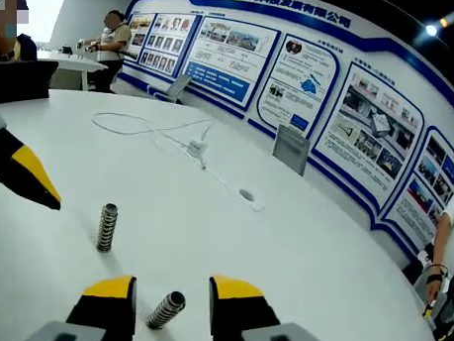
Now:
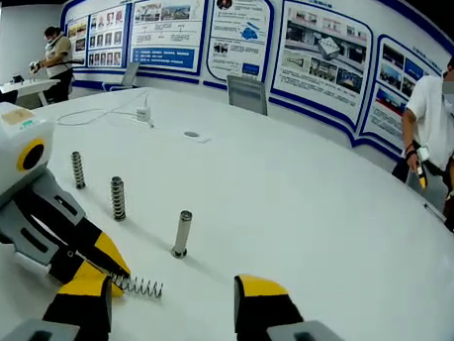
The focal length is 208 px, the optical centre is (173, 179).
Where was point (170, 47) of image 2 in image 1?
[226, 73]
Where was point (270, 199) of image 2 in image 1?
[316, 312]
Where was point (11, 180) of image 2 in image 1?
moved
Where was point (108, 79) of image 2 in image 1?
[154, 83]
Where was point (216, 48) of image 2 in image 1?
[271, 89]
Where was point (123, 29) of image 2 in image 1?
[185, 38]
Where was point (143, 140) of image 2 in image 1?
[193, 187]
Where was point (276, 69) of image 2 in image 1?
[323, 131]
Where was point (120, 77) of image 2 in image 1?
[166, 85]
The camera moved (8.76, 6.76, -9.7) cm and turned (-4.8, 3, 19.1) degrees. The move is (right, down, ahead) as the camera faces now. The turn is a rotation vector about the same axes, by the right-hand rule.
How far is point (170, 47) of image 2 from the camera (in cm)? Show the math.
In image 1: (226, 73)
Lens distortion: too large to triangulate
Estimated depth ~ 225.2 cm
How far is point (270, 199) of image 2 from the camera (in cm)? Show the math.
In image 1: (316, 312)
Lens distortion: too large to triangulate
Estimated depth ~ 33.0 cm
